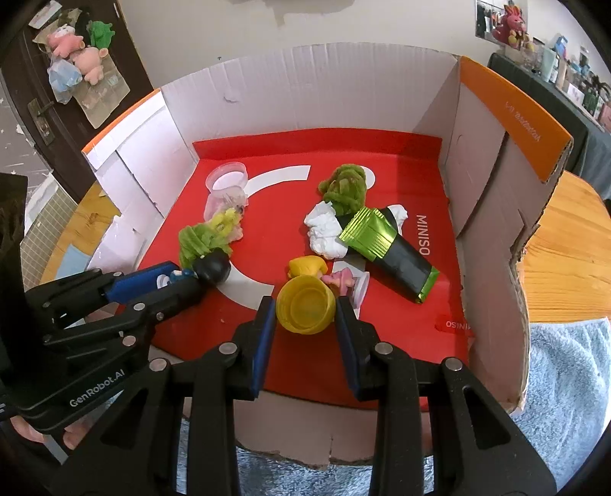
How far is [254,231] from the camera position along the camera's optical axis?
7.00 inches

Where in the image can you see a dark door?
[23, 111]

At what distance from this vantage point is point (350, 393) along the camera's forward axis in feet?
0.331

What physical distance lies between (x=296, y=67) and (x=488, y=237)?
0.602 ft

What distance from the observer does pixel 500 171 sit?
0.089 m

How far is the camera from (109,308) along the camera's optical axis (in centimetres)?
14.6

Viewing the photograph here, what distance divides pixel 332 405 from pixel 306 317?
0.049m

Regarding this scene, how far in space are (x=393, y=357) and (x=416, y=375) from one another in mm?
11

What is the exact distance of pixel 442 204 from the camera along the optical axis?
0.522 ft

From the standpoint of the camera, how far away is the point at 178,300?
0.402 feet

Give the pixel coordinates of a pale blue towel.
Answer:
(565, 385)

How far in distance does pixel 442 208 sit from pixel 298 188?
119mm

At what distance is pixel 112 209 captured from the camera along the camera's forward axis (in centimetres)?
15.5

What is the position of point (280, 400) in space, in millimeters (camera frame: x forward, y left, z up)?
(102, 12, -80)

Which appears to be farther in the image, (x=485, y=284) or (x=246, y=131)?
(x=246, y=131)

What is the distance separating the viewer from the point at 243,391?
0.205 feet

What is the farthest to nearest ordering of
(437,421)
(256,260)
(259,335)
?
(256,260), (259,335), (437,421)

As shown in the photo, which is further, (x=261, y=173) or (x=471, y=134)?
(x=261, y=173)

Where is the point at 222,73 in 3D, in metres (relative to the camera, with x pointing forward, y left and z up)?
(0.161, 0.072, 0.152)
